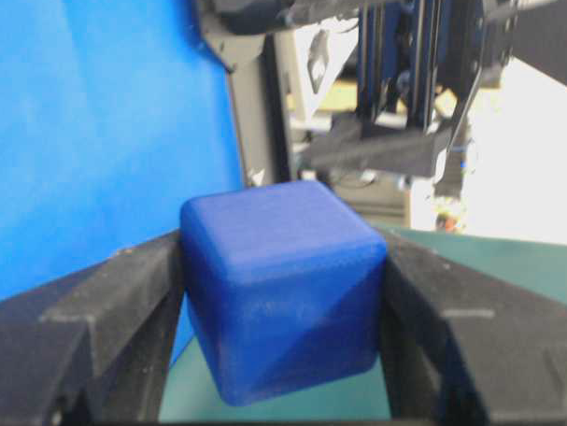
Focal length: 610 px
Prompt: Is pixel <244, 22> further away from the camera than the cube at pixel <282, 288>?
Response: Yes

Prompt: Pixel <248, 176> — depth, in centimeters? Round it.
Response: 78 cm from the camera.

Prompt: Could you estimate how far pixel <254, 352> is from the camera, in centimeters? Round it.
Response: That's 13 cm.

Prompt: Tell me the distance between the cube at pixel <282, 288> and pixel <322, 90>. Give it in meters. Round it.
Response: Around 1.05 m.

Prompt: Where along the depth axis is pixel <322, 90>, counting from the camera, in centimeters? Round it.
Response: About 115 cm.

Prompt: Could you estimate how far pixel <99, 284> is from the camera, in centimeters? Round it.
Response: Roughly 11 cm from the viewpoint.

